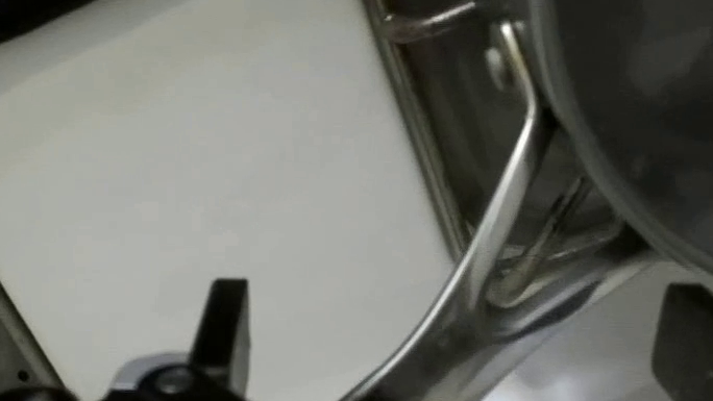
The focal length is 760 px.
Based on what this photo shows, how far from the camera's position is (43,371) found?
300 millimetres

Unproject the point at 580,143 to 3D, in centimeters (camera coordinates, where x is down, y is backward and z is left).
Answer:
(-1.1, -15.5, -4.4)

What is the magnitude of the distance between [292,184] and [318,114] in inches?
1.11

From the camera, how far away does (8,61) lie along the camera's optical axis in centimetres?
25.9

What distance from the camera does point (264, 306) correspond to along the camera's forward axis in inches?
11.72

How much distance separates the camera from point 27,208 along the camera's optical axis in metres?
0.279

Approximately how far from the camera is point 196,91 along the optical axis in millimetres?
268

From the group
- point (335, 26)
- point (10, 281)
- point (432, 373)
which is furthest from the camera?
point (10, 281)

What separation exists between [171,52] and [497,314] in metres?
0.156

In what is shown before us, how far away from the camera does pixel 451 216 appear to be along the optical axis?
11.34 inches

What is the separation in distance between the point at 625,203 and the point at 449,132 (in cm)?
12.7

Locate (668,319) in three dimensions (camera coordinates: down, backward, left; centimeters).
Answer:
(2.4, -15.6, -6.2)

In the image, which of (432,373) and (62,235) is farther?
(62,235)

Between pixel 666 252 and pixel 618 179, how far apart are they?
20 mm

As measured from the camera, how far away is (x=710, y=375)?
140 millimetres

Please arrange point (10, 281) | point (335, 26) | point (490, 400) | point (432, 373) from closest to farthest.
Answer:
point (432, 373) → point (335, 26) → point (10, 281) → point (490, 400)

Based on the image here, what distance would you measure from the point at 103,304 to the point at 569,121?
8.14 inches

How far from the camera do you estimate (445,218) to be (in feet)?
0.950

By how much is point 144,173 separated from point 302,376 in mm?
104

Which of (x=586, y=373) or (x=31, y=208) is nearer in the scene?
(x=31, y=208)

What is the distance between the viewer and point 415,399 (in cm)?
16.0

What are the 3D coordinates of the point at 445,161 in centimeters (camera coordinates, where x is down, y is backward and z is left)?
(-1.4, -28.4, -3.2)

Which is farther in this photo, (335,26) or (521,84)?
(335,26)
